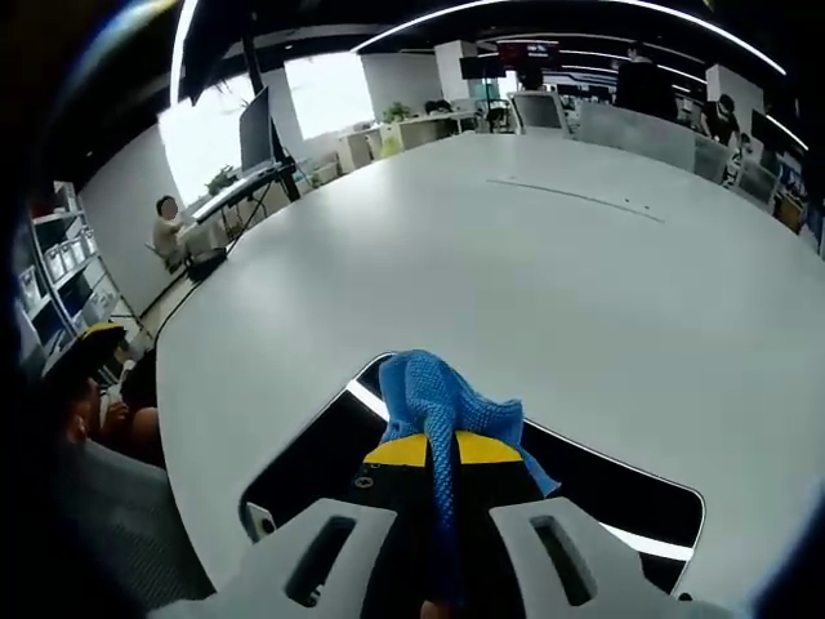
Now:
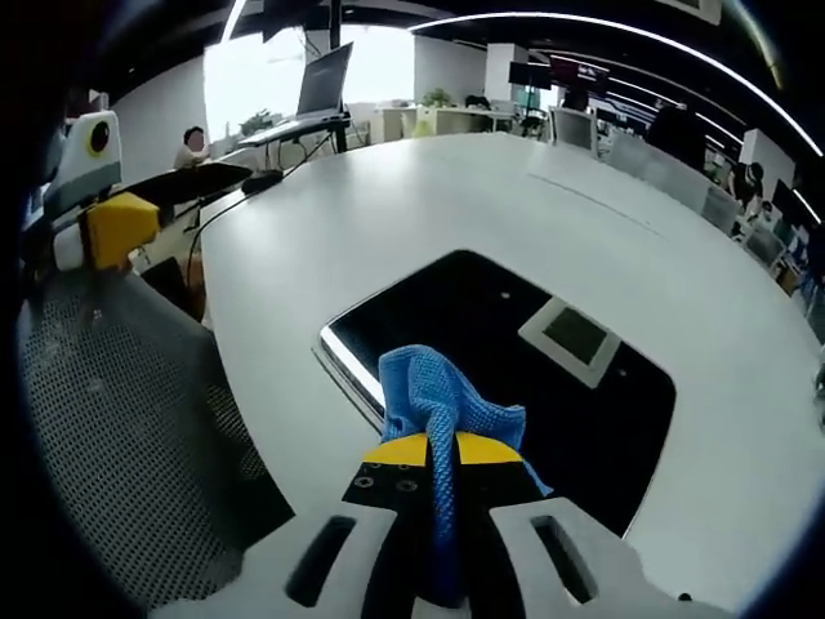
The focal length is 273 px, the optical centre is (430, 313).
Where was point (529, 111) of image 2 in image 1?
[490, 103]
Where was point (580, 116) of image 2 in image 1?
[542, 96]
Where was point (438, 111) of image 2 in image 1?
[401, 125]
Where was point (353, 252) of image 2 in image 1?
[268, 375]
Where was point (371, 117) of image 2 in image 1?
[337, 147]
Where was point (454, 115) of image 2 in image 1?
[417, 125]
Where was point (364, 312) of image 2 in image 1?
[274, 480]
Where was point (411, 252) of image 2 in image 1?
[328, 367]
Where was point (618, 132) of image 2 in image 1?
[583, 103]
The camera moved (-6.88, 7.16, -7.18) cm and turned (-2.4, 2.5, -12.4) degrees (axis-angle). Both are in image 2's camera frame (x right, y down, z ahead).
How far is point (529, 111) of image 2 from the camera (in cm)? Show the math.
Same point in image 1: (490, 103)
Lens distortion: too large to triangulate
Estimated depth ~ 282.2 cm
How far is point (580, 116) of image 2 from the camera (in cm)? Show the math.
Same point in image 1: (542, 96)
Lens distortion: too large to triangulate
Estimated depth ~ 130.9 cm
